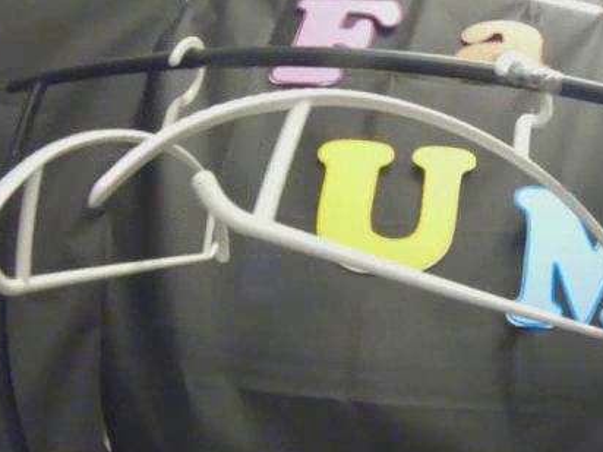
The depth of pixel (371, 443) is 0.784 m.
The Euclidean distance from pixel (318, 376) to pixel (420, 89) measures 0.768 m.
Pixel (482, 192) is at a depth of 0.937 m.
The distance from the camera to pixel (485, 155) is 0.966 m.
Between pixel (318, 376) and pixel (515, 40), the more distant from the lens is pixel (515, 40).
